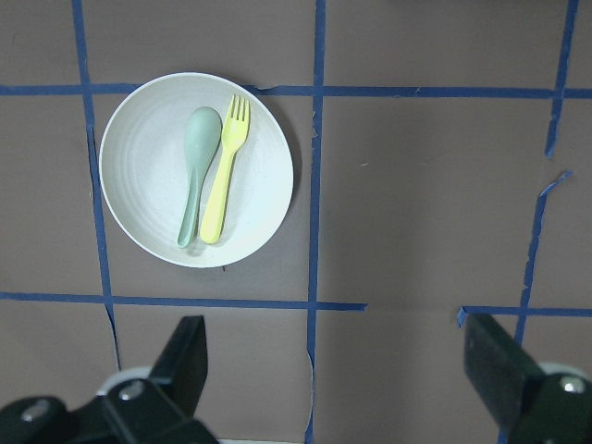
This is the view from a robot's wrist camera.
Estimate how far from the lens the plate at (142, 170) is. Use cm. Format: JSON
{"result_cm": 46.7}
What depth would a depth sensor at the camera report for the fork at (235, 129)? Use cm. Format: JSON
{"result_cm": 44.6}
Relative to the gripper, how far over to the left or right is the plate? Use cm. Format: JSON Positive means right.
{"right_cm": -19.2}
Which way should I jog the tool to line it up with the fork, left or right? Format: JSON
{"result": "left"}
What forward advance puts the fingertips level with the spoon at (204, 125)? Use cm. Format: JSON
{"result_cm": 30.2}
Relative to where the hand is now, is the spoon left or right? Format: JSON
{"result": "left"}
